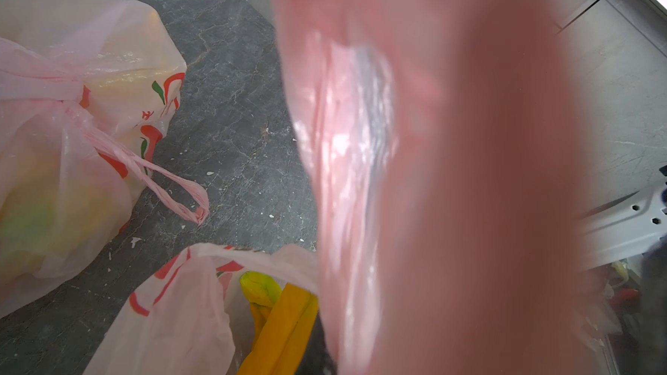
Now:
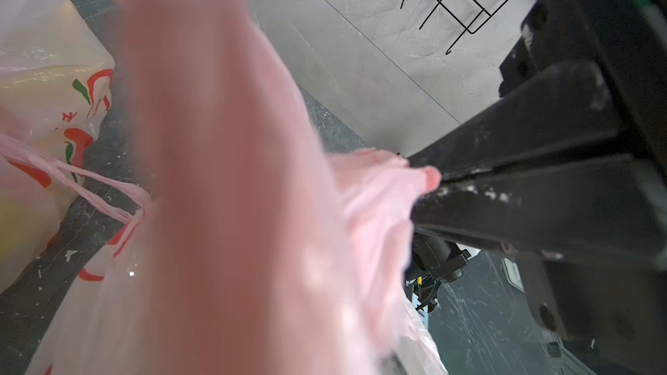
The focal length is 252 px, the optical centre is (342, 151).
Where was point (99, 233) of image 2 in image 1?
[160, 224]
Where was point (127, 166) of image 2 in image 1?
[187, 163]
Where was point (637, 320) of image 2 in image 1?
out of view
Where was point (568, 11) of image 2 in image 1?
moved
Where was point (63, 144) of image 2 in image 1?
[139, 140]
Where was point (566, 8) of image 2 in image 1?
moved
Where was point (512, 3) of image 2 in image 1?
[590, 15]
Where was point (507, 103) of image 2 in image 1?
moved
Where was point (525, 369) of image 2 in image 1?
out of view
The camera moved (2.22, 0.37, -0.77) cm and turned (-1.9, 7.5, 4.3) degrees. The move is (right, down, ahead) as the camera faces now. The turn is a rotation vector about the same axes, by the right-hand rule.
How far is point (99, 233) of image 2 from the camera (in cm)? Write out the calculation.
Same point in image 1: (160, 224)
Lens distortion: small
Without the rotation = (160, 224) rotated by (1.9, -7.5, -4.3) degrees = (113, 239)
Shift in x = 113 - 99 = 14 px
Pixels from centre = 113 - 342 = -229 px
Depth = (focal length · move right - pixels from centre · move ahead) / shift = (252 · 2.22 - (-229) · (-0.77)) / 14 = (559.44 - 176.33) / 14 = 383.11 / 14 = 27.4 cm
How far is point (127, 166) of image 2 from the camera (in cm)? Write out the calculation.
Same point in image 1: (187, 163)
Lens distortion: small
Without the rotation = (187, 163) rotated by (1.9, -7.5, -4.3) degrees = (139, 169)
Shift in x = 139 - 127 = 12 px
Pixels from centre = 139 - 342 = -203 px
Depth = (focal length · move right - pixels from centre · move ahead) / shift = (252 · 2.22 - (-203) · (-0.77)) / 12 = (559.44 - 156.31) / 12 = 403.13 / 12 = 33.6 cm
